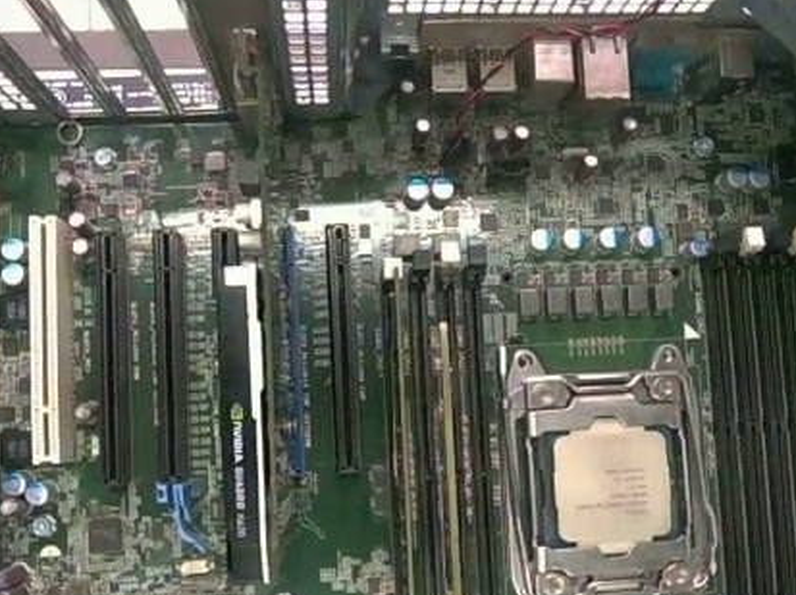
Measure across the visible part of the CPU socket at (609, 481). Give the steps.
Actual size ≈ 7.6 cm
Edges: (504, 491), (702, 473)
Apparent size = sqrt((702 - 504)^2 + (491 - 473)^2) = 199 px
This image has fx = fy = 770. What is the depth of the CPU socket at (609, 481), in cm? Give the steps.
Distance from the camera = focal length * actual size / apparent size = 770 * 7.6 / 199 = 29.4 cm
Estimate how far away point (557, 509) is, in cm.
27.6
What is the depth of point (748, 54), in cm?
28.0
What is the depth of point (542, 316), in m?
0.29
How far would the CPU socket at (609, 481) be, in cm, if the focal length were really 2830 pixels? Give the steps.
Distance from the camera = focal length * actual size / apparent size = 2830 * 7.6 / 199 = 108.1 cm
